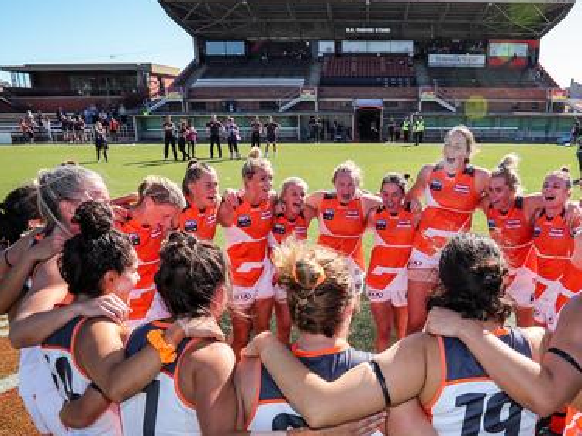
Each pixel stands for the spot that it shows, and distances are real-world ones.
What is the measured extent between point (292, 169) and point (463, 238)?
56.5 feet

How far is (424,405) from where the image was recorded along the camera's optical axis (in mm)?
1893

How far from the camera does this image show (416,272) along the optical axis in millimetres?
5354

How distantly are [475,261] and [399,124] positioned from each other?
38.2 m

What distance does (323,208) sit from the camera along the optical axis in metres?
5.45

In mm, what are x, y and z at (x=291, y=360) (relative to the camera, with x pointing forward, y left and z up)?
(1842, -8, -538)

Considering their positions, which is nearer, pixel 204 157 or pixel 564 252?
pixel 564 252

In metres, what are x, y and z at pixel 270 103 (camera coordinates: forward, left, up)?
(45.96, 1.62, 10.67)

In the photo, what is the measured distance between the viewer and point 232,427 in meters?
1.96

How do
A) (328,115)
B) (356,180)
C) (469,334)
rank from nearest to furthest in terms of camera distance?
(469,334) < (356,180) < (328,115)

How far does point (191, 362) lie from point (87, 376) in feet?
2.48

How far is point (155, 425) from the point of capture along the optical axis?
2187 millimetres

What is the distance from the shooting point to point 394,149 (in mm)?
27595

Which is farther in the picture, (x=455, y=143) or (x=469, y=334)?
(x=455, y=143)

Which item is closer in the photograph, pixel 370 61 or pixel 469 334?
pixel 469 334

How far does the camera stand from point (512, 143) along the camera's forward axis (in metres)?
33.8

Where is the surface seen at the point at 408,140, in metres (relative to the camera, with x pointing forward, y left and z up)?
(34.34, -8.64, 5.65)

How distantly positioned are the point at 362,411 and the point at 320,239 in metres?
3.82

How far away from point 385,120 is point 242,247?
36298 mm

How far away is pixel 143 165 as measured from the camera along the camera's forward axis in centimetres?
2193

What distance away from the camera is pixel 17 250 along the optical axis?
3.24 metres

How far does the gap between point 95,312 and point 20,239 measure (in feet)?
4.20

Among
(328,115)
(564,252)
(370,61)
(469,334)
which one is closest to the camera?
(469,334)
